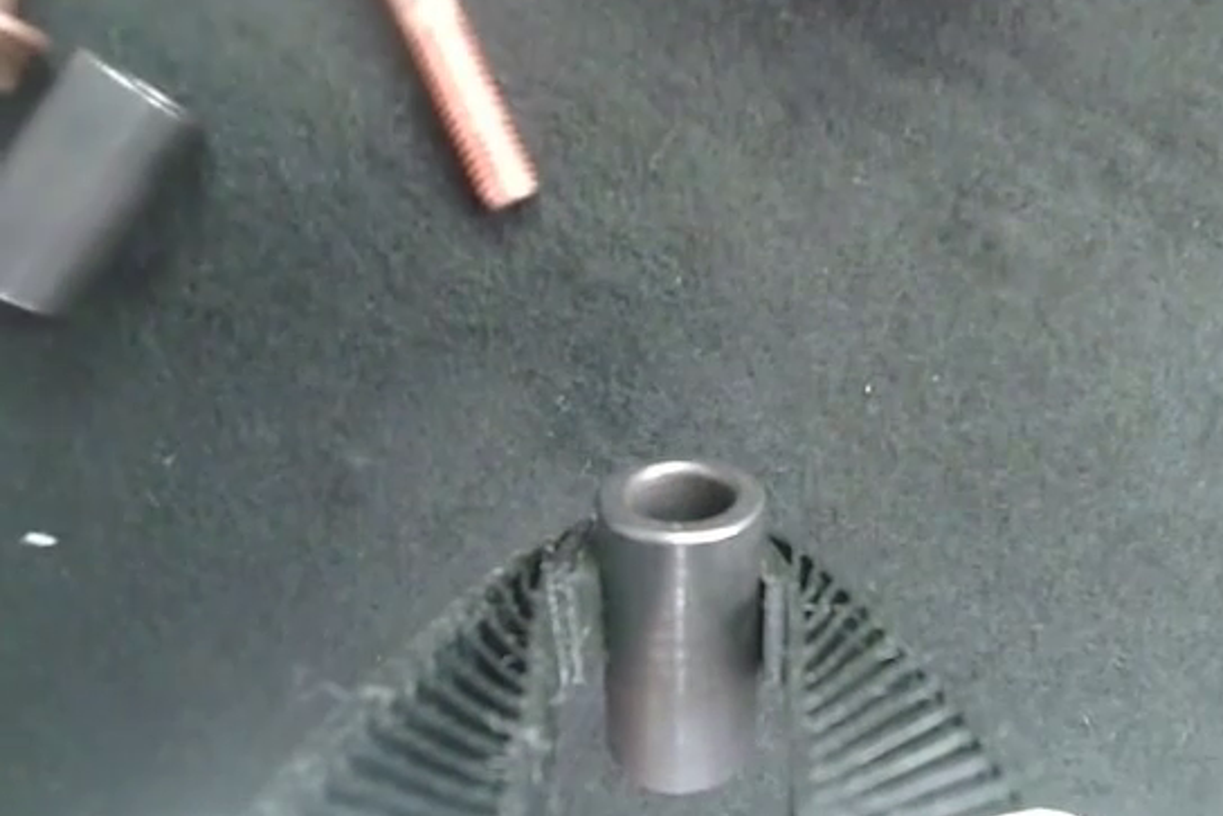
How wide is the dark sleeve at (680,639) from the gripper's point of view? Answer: Approx. 1.8 cm
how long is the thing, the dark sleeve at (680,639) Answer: Approx. 3.9 cm
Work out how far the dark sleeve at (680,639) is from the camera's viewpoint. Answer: Approx. 11.3 cm
